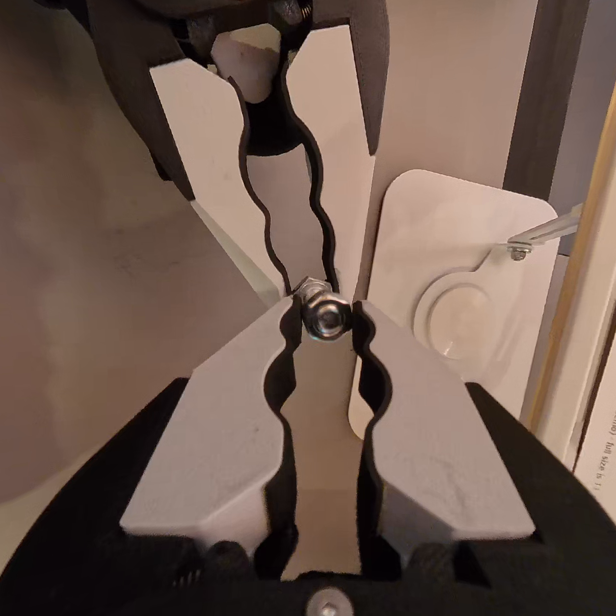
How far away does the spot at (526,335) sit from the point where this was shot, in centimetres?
34.8 cm.
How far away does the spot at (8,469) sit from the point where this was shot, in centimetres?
28.1 cm.
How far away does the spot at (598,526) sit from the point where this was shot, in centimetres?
5.9 cm.
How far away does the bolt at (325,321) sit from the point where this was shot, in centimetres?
13.6 cm.
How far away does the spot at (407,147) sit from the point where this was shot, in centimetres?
31.7 cm.
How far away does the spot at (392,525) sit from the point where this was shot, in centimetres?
6.7 cm.
